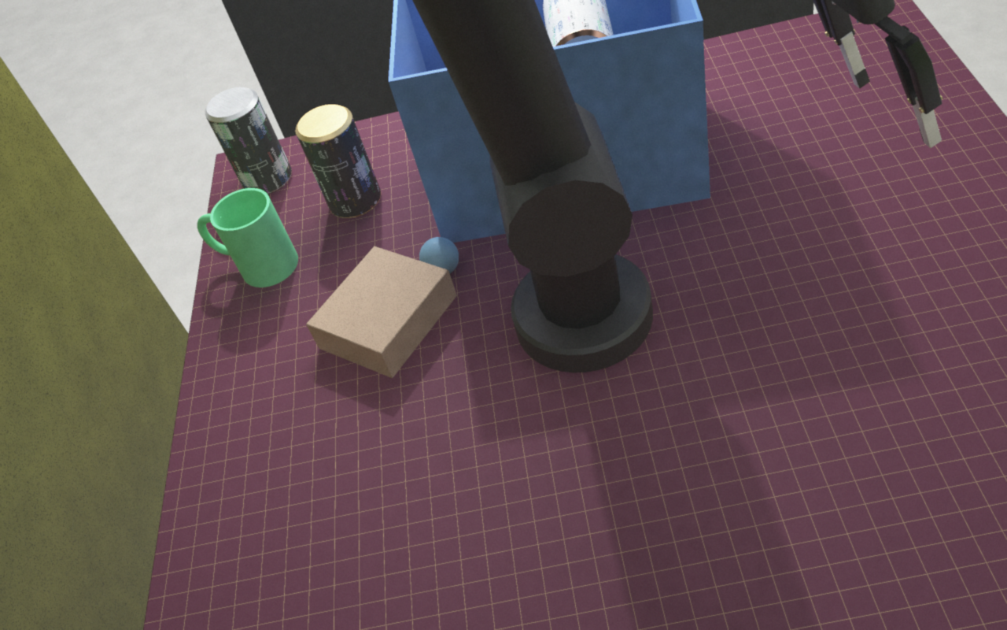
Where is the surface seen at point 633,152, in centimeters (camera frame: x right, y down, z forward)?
(13.5, -16.9, 98.3)

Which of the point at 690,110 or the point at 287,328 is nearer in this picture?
the point at 690,110

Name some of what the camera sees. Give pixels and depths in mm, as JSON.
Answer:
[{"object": "mug", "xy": [252, 242], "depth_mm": 1029}]

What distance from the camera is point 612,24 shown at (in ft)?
3.580

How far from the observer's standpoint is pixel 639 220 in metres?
1.032

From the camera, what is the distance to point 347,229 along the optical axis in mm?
1117

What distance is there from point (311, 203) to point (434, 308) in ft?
0.917

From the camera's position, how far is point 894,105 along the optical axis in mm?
1075

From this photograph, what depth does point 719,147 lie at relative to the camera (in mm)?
1085

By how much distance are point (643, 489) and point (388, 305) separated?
12.70 inches

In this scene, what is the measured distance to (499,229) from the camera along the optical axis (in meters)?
1.055

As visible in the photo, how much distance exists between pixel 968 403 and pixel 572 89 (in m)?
0.457

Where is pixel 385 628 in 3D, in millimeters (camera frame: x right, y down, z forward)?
(-97, 256, 775)

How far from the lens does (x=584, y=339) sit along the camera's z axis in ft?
2.922

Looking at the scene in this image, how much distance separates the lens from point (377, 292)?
3.208ft

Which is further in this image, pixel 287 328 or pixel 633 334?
pixel 287 328

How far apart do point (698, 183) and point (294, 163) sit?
527 millimetres

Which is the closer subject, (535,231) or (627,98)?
(535,231)
